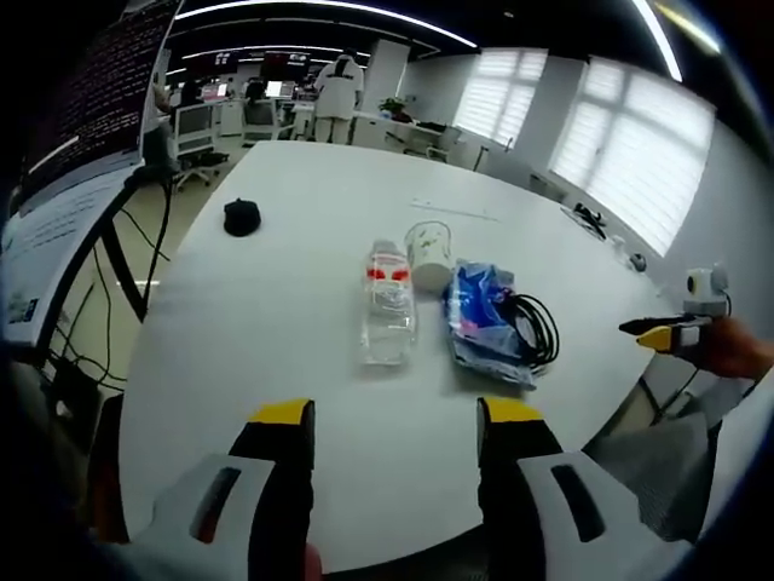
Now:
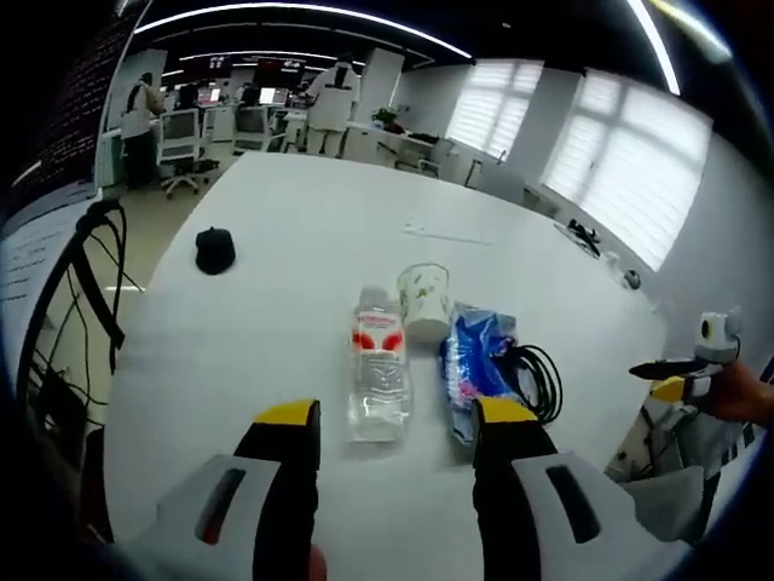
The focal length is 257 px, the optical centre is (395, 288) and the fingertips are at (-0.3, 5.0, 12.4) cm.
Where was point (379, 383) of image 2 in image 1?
[387, 314]
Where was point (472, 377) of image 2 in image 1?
[472, 316]
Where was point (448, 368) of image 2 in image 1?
[450, 307]
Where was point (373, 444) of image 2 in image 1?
[381, 367]
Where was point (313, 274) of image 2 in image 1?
[331, 234]
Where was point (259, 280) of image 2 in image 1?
[282, 241]
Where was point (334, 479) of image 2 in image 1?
[344, 398]
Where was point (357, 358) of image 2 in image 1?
[369, 294]
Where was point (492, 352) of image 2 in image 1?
[491, 298]
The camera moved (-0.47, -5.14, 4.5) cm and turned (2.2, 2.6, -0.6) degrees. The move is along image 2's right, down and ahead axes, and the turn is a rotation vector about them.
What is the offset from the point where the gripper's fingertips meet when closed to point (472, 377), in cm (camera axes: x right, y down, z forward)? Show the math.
Same point in image 1: (472, 316)
Lens distortion: too large to triangulate
Depth by eye ~ 26.1 cm
Right of the camera ~ 8.4 cm
Down from the camera ~ 9.7 cm
Offset = (right, down, depth) - fingertips = (8.4, 9.7, 26.1) - (-0.3, 5.0, 12.4) = (8.7, 4.7, 13.7) cm
If I closed now, would that point be between the fingertips? no
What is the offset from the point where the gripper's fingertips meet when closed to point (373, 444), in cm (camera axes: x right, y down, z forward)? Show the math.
Same point in image 1: (381, 367)
Lens distortion: too large to triangulate
Depth by eye ~ 19.7 cm
Right of the camera ~ -2.0 cm
Down from the camera ~ 13.9 cm
Offset = (right, down, depth) - fingertips = (-2.0, 13.9, 19.7) - (-0.3, 5.0, 12.4) = (-1.7, 8.9, 7.3) cm
If I closed now, would that point be between the fingertips? no
